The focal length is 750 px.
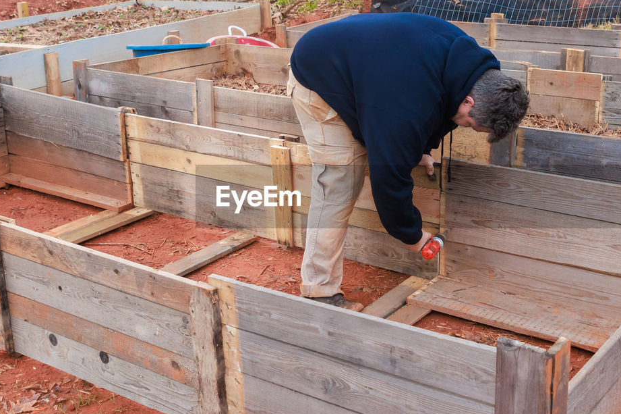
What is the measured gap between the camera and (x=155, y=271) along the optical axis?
3.42m

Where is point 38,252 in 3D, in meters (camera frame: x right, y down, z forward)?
(-1.42, 0.24, 3.95)

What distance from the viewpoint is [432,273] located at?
194 inches

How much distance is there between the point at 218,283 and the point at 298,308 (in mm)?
419

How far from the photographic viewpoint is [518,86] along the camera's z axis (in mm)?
3608

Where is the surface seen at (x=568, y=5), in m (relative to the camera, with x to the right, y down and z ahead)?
(3.81, -2.98, 10.93)

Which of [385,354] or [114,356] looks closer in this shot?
[385,354]

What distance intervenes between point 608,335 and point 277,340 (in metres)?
2.01

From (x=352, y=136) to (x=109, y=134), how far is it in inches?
108

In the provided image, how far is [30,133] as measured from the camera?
6.82 m

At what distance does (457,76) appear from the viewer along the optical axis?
3578mm

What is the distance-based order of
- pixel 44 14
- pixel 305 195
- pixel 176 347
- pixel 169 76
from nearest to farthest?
pixel 176 347
pixel 305 195
pixel 169 76
pixel 44 14

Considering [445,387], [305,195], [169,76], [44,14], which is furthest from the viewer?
[44,14]

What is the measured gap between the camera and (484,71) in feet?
11.8

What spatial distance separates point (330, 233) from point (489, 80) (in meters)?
1.31

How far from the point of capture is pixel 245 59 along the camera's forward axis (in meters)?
8.83

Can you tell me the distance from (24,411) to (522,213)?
2.91 m

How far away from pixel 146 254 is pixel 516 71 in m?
3.86

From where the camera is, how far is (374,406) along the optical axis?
116 inches

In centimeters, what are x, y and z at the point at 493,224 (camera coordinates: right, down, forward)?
(110, 11, 447)

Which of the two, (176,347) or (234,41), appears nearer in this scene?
(176,347)

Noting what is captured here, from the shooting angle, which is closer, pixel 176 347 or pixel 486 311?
pixel 176 347

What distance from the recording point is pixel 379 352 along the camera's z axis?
287 cm
